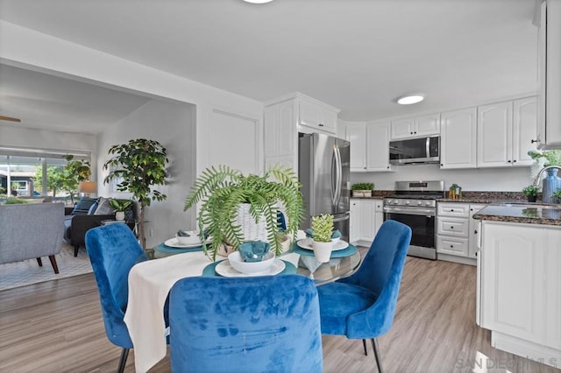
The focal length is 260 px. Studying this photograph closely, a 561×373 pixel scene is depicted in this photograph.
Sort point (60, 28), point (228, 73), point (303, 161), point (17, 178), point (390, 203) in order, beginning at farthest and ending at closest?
1. point (17, 178)
2. point (390, 203)
3. point (303, 161)
4. point (228, 73)
5. point (60, 28)

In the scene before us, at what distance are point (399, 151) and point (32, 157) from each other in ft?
25.6

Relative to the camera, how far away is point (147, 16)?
72.3 inches

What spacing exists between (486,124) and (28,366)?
5.13m

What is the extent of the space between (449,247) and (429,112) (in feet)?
6.65

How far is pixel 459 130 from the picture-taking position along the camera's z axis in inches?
151

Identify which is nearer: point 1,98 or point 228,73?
point 228,73

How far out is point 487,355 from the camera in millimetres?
1663

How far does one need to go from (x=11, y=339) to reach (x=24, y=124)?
18.2 ft

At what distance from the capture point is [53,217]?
3047 millimetres

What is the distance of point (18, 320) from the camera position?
2.09 metres

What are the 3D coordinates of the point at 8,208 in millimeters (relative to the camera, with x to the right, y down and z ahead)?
(-2828, 232, 2752)

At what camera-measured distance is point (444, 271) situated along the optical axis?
10.7 feet

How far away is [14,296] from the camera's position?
2.53 meters

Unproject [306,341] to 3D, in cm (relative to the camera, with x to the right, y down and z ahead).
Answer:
(7, 40, 68)

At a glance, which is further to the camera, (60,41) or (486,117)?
(486,117)

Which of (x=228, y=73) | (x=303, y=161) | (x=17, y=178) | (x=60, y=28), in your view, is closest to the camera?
(x=60, y=28)

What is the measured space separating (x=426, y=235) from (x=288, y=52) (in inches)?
123

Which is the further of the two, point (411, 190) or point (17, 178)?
point (17, 178)

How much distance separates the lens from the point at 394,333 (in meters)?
1.91

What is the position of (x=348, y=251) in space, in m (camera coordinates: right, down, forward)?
(0.35, 0.34, 1.38)

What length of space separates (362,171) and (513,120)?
214 centimetres

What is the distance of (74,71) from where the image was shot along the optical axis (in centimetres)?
221
